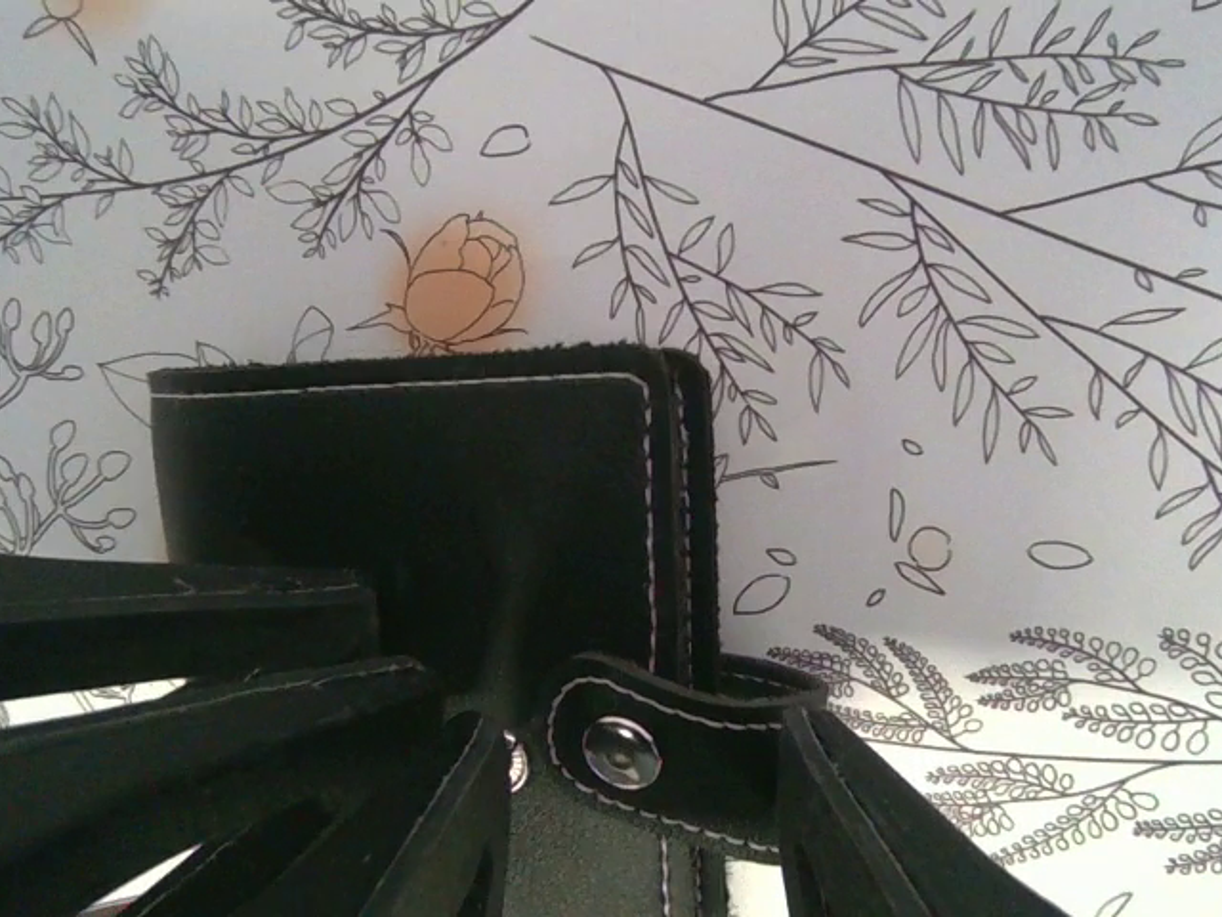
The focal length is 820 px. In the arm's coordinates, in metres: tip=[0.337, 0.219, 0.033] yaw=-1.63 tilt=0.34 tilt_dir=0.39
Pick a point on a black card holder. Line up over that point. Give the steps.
Black card holder: at (495, 476)
Spot straight below the gripper: (654, 757)
Offset right in the image ≈ -0.020 m
Offset up in the image ≈ 0.032 m
Image right, in the arm's axes = (cos(yaw), sin(yaw)) = (cos(-1.63), sin(-1.63)) = (-0.059, -0.998)
Image up, in the arm's axes = (-sin(yaw), cos(yaw)) = (0.998, -0.059)
Move = offset right × image right + offset up × image up = -0.020 × (-0.059, -0.998) + 0.032 × (0.998, -0.059) = (0.033, 0.018) m
Target = tip + move = (0.337, 0.219) + (0.033, 0.018) = (0.370, 0.237) m
Distance to move = √(0.033² + 0.018²) = 0.038 m
Already lined up (within 0.02 m)? 0.038 ≥ 0.02, so no
